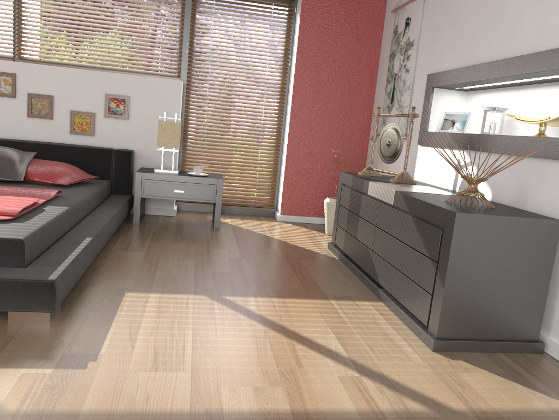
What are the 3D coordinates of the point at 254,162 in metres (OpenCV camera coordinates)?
(-0.25, -0.47, 4.73)

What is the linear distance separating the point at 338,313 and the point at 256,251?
1.16m

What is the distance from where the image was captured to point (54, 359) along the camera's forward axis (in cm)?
170

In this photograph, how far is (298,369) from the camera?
181 centimetres

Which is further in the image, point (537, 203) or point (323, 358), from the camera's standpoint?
point (537, 203)

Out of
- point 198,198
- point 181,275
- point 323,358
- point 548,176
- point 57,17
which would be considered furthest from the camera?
point 57,17

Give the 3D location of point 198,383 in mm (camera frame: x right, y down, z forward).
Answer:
(-275, 587, 1644)

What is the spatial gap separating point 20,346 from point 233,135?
3.15 meters

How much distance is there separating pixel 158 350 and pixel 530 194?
1889mm

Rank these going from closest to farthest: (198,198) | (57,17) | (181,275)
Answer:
1. (181,275)
2. (198,198)
3. (57,17)

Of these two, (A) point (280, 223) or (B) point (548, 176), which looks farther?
(A) point (280, 223)

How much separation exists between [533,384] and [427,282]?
0.57m

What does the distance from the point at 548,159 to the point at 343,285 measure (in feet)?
4.17

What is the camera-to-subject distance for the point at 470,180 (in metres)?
2.28

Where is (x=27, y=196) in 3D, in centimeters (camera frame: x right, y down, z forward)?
(-149, -8, 286)

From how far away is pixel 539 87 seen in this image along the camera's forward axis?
108 inches

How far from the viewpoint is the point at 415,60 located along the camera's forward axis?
3.75 metres

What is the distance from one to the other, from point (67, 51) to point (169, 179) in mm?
1546

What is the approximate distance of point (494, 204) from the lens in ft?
8.07

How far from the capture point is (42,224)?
7.65 feet

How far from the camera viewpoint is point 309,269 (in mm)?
3140

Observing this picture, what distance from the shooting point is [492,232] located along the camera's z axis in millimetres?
2047

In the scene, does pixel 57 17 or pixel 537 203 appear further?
pixel 57 17
